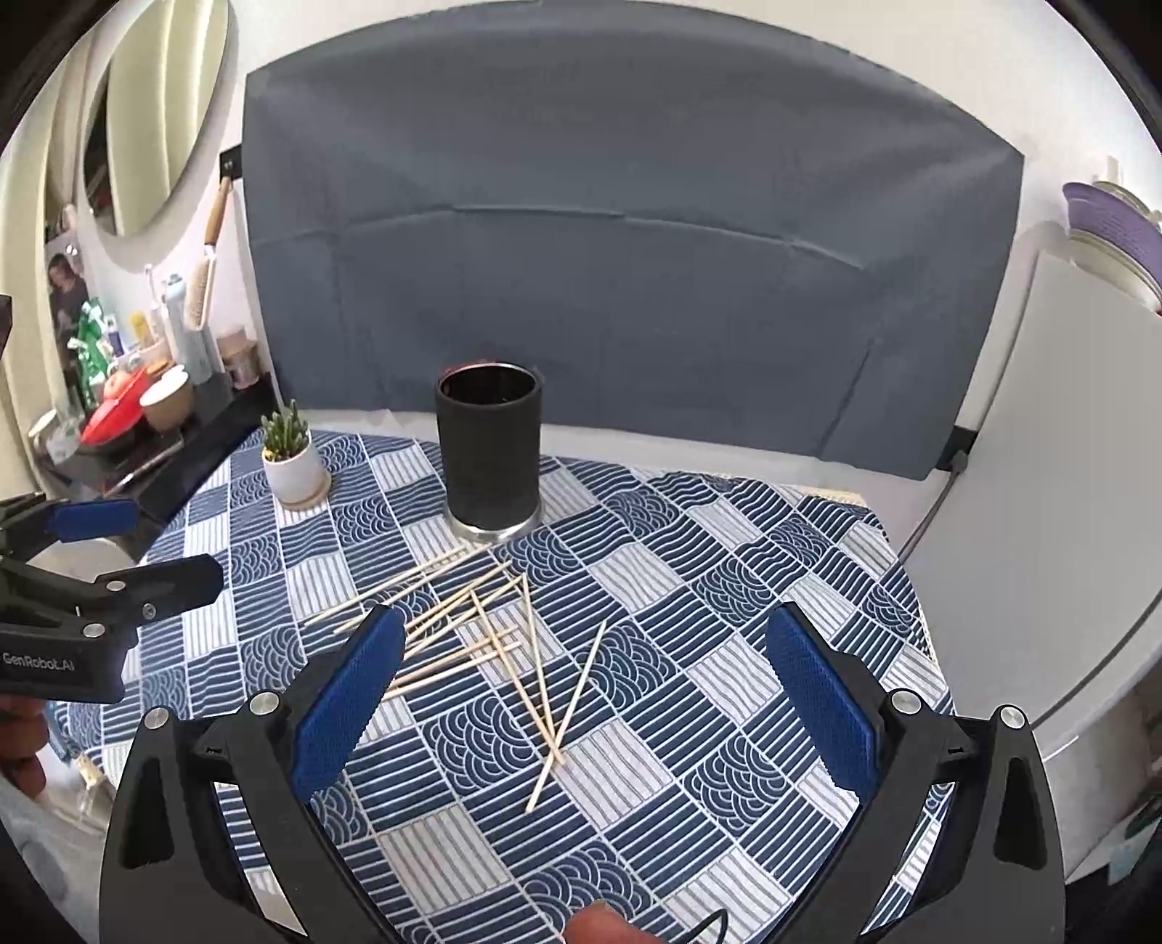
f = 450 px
> Do you know how wide the black cylindrical holder at pixel column 510, row 496 is?
10 centimeters
> Which of these two is further from the camera: the small potted succulent at pixel column 296, row 473, the blue-and-white checked cloth at pixel column 691, row 798?
The small potted succulent
> What's the depth of the black cylindrical holder at pixel column 510, row 496 in this frame?
46 centimeters
